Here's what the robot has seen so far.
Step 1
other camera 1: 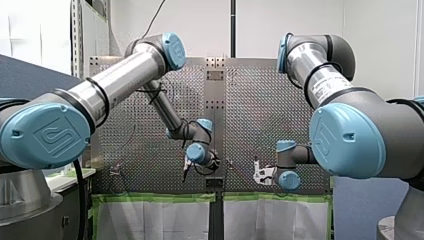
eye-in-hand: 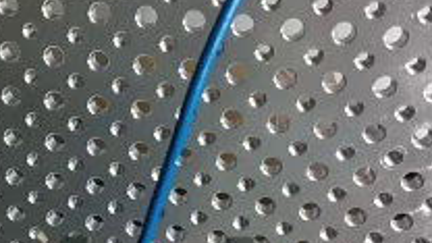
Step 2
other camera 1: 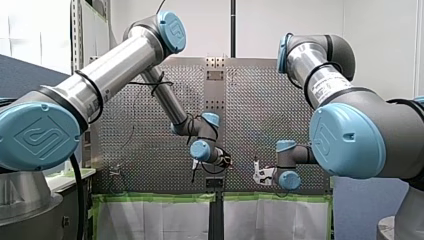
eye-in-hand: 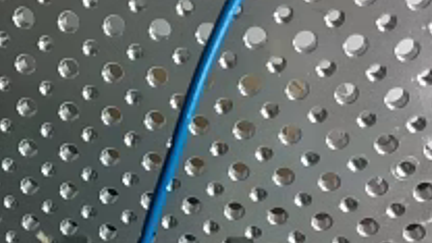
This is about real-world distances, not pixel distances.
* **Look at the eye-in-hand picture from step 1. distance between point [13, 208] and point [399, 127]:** 18.3 cm
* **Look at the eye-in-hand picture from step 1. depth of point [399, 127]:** 27.5 cm
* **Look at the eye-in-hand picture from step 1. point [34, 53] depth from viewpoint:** 27.2 cm
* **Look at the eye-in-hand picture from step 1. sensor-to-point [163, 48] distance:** 27.0 cm
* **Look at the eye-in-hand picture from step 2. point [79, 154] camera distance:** 28.9 cm
